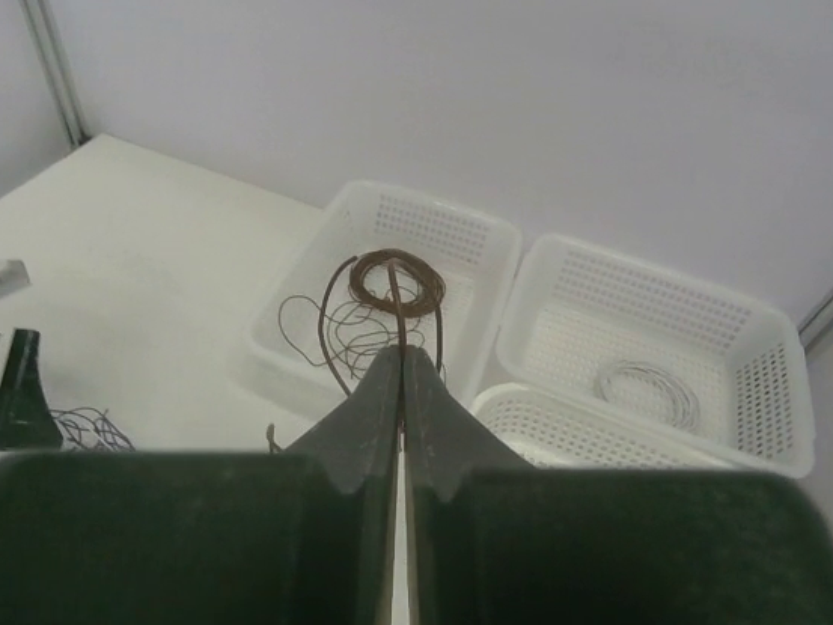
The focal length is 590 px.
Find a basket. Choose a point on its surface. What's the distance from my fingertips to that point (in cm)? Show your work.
Where the fingertips would meet: at (397, 360), depth ≈ 14.9 cm
Basket: at (589, 309), depth ≈ 85.5 cm
Ahead = object depth - fingertip depth = 85.5 - 14.9 = 70.6 cm
Right of the fingertips ≈ 27.4 cm
Down from the fingertips ≈ 1.0 cm
Distance = √(ahead² + right² + down²) = √(70.6² + 27.4² + 1.0²) = 75.7 cm
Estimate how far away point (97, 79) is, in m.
0.97
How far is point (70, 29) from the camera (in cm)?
92.2
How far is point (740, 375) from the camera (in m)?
0.79
